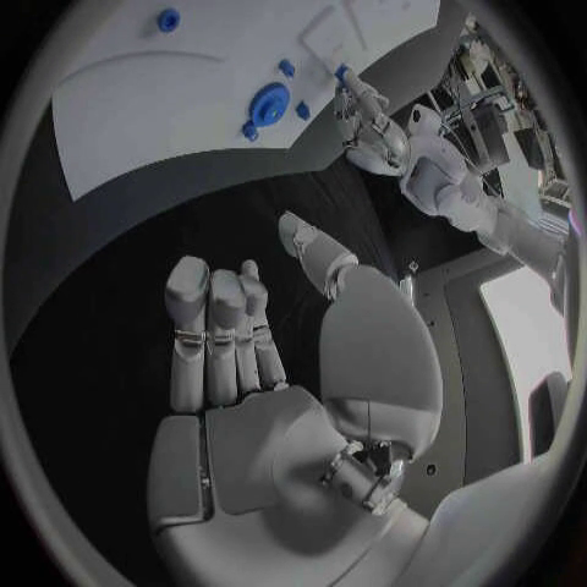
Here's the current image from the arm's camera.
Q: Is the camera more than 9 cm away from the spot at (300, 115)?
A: Yes.
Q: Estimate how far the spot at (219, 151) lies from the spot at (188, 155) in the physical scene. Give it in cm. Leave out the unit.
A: 5.4
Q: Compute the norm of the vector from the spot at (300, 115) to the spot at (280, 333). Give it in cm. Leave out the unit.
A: 67.0
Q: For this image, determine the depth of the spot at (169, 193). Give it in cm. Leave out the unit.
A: 20.1
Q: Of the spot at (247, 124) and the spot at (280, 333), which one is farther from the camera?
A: spot at (280, 333)
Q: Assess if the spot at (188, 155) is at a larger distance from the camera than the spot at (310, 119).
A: No.
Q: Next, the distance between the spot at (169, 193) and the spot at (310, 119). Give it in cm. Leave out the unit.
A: 28.9
